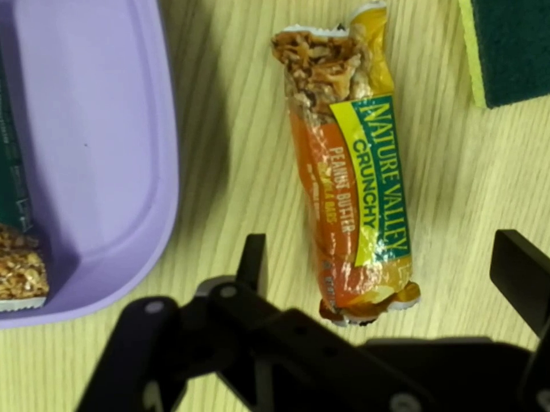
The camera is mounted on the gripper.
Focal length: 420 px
When the spot at pixel (82, 159) and the granola bar near (352, 183) are compared by distance to the camera, the closer is the granola bar near (352, 183).
The spot at pixel (468, 239) is at a depth of nineteen centimetres.
Between the spot at pixel (306, 381) and the spot at pixel (149, 182), the one that comes first in depth is the spot at pixel (306, 381).
The spot at pixel (86, 283) has a depth from the camera of nineteen centimetres.
The depth of the spot at pixel (197, 37) is eighteen centimetres.
The z-distance from the camera to the spot at pixel (381, 194) is sixteen centimetres.
